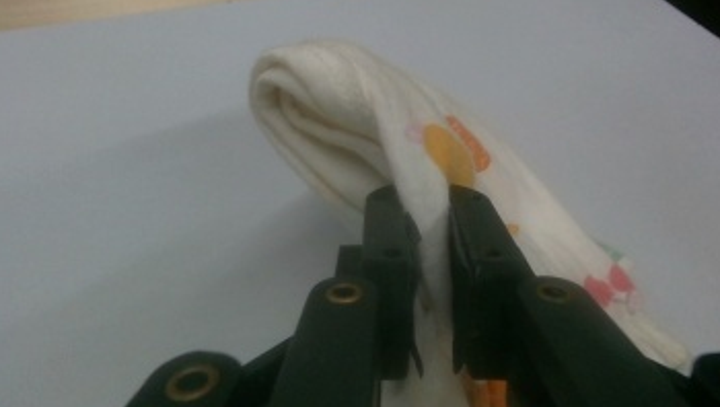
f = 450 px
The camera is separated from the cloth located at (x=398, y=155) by 10.4 centimeters.
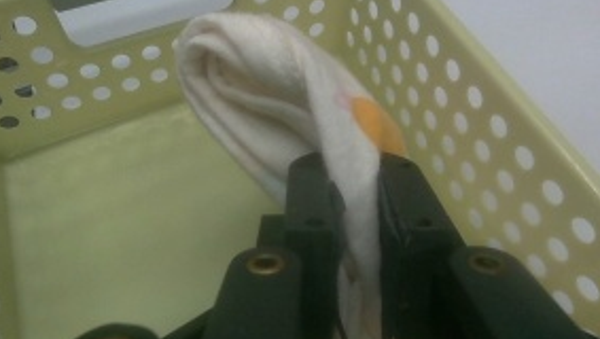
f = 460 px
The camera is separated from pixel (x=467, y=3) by 30.8 centimeters.
